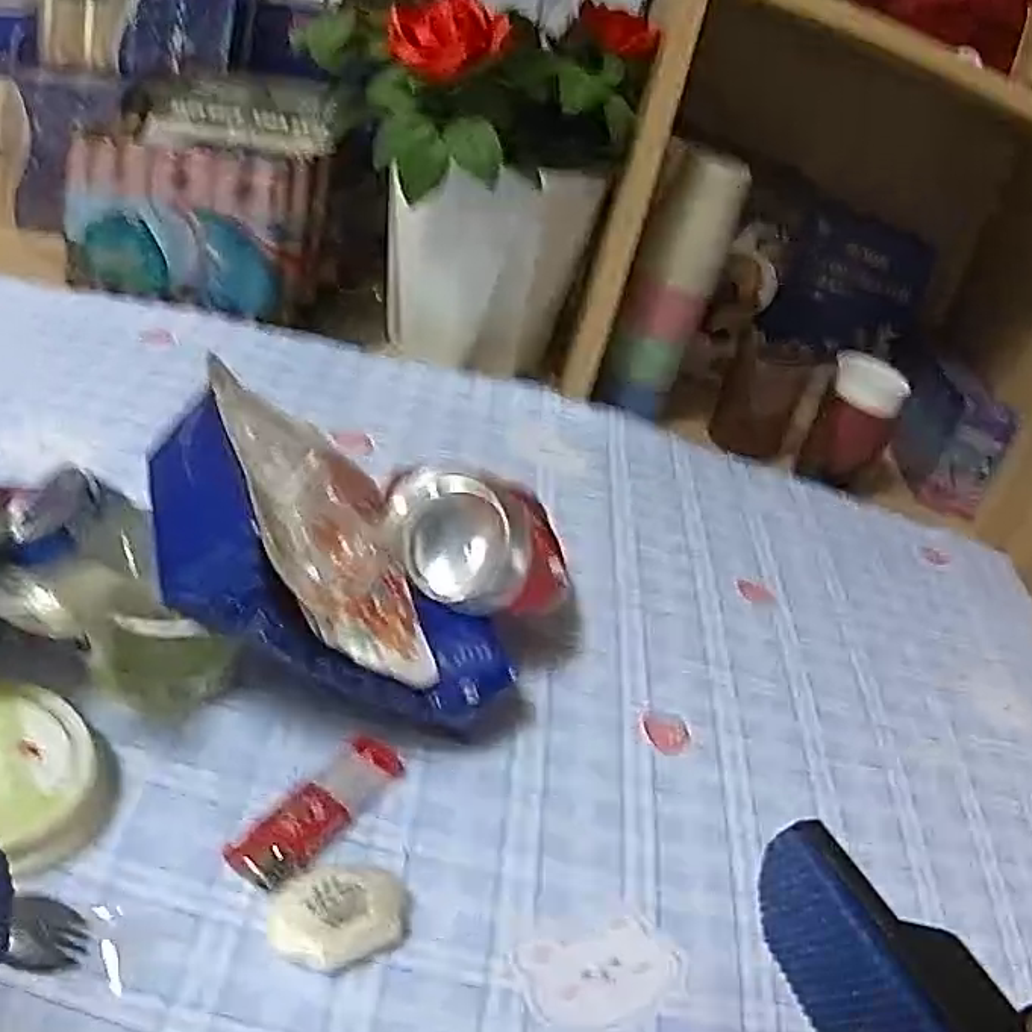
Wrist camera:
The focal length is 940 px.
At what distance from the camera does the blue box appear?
307 mm.
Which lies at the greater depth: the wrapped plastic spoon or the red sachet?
The red sachet.
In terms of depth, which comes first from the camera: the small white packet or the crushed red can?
The small white packet.
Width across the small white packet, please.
50 mm.
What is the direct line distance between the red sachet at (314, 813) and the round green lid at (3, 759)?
118 mm.
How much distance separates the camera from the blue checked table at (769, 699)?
463 mm.
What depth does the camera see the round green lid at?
318 mm.
